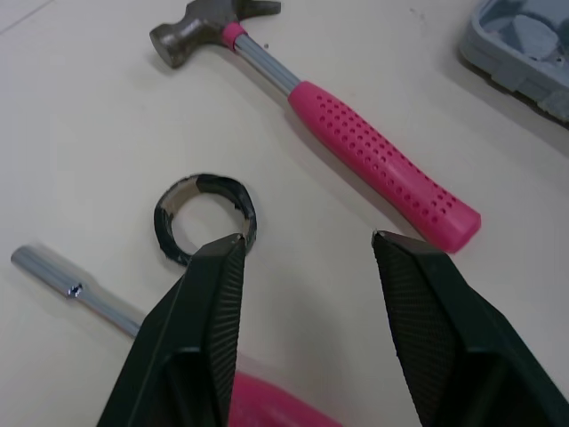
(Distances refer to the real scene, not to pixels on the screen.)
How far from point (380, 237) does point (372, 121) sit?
9.6 centimetres

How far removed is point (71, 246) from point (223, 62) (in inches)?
4.92

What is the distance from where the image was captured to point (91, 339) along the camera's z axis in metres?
0.14

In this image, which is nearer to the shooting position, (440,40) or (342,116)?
(342,116)

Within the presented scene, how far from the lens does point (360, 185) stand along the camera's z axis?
165mm

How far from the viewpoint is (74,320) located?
0.485 feet

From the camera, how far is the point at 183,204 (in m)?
0.17

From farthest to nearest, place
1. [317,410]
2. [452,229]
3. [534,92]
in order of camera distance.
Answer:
[534,92]
[452,229]
[317,410]

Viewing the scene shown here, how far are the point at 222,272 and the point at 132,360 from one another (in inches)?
0.90

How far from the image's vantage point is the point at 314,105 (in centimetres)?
16.4

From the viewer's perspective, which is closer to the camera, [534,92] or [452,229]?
[452,229]

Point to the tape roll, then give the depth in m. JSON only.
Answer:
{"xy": [204, 182], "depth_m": 0.160}

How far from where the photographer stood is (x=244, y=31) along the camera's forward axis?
0.616 feet

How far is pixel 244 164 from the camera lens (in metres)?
0.17

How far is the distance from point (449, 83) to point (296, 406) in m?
0.17

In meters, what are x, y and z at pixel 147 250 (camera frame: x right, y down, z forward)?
(-0.061, 0.015, 0.159)

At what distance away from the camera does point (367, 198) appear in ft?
0.54

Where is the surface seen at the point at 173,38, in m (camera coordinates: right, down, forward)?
(-0.057, -0.094, 0.181)
